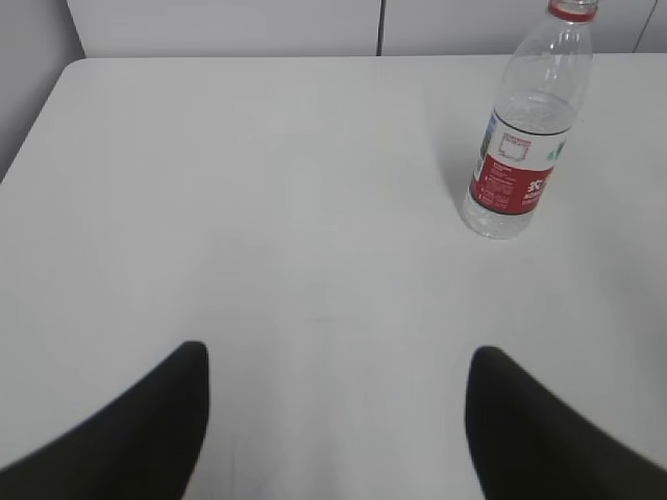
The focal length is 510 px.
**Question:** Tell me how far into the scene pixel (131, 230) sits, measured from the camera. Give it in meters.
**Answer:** 0.459 meters.

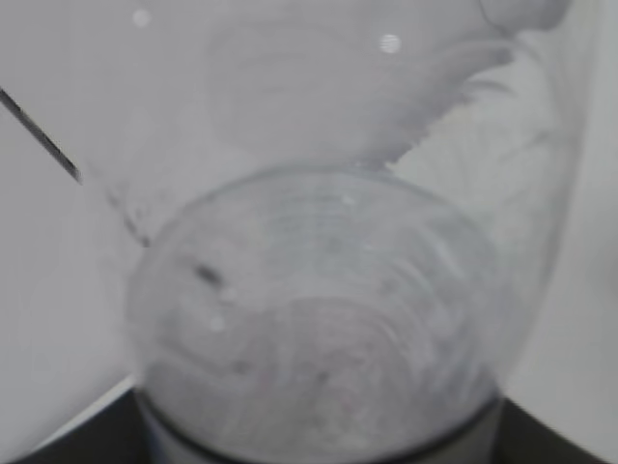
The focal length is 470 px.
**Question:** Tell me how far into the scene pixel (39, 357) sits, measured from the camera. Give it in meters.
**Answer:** 0.379 meters.

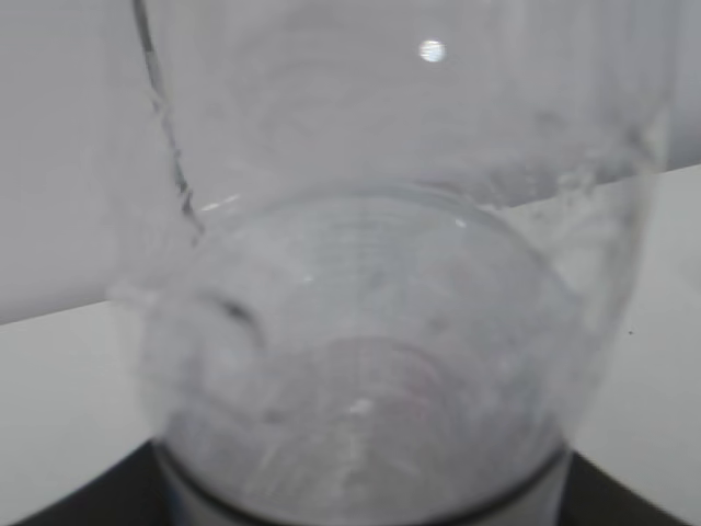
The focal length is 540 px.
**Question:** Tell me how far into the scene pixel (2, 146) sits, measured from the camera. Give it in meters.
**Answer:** 0.336 meters.

